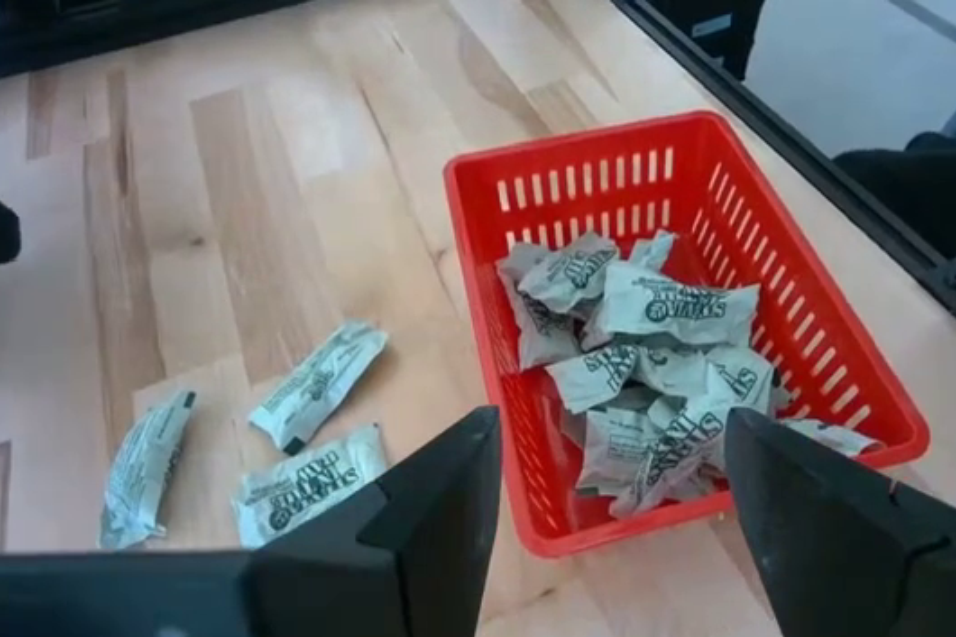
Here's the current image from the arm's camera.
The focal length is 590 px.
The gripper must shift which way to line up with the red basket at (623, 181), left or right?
Right

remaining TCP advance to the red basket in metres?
About 0.154 m

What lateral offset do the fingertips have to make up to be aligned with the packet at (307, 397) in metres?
0.107 m left

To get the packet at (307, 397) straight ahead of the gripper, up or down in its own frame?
Down

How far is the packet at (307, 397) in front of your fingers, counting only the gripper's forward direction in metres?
About 0.101 m

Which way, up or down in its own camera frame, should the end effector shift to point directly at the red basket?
Up

